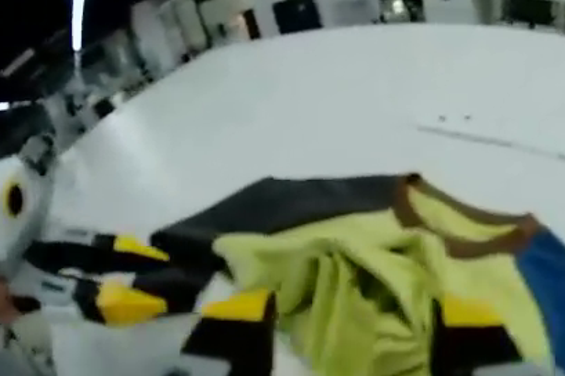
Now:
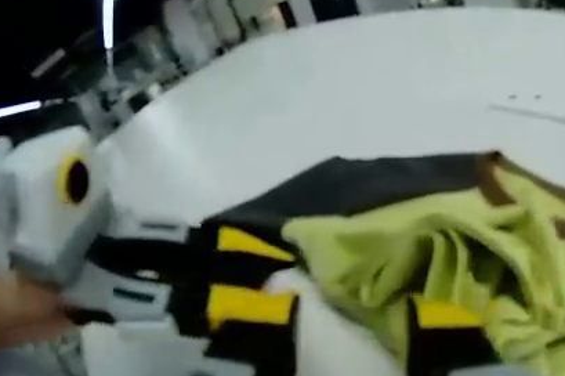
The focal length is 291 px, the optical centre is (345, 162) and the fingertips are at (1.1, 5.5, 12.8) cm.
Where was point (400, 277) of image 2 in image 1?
[299, 290]
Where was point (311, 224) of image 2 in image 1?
[235, 240]
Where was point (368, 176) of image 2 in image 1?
[296, 195]
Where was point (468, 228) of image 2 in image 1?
[349, 252]
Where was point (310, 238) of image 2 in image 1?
[234, 253]
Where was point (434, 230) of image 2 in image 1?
[322, 251]
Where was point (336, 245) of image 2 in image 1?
[254, 260]
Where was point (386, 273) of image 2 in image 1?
[284, 287]
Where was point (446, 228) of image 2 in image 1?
[332, 251]
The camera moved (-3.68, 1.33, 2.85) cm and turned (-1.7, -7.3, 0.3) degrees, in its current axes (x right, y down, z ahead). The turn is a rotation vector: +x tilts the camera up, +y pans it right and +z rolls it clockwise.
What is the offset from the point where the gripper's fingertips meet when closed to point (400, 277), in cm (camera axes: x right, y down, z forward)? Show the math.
Same point in image 1: (299, 290)
Lens distortion: too large to triangulate
Depth ≈ 15.3 cm
Right of the camera ≈ 3.1 cm
Down from the camera ≈ 6.4 cm
From the fingertips = (right, down, depth) − fingertips = (3.1, 6.4, 15.3) − (1.1, 5.5, 12.8) = (2.0, 0.9, 2.5) cm
Would closing now pinch that exact spot? no
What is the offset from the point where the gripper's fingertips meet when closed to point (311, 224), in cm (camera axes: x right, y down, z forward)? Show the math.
Same point in image 1: (235, 240)
Lens distortion: too large to triangulate
Depth ≈ 22.0 cm
Right of the camera = (x − centre x) × depth ÷ focal length = (311 − 345) × 22.0 ÷ 291 = -2.6 cm
Down from the camera = (y − centre y) × depth ÷ focal length = (224 − 162) × 22.0 ÷ 291 = 4.7 cm
From the fingertips = (right, down, depth) − fingertips = (-2.6, 4.7, 22.0) − (1.1, 5.5, 12.8) = (-3.7, -0.8, 9.2) cm
Would closing now pinch that exact spot? no
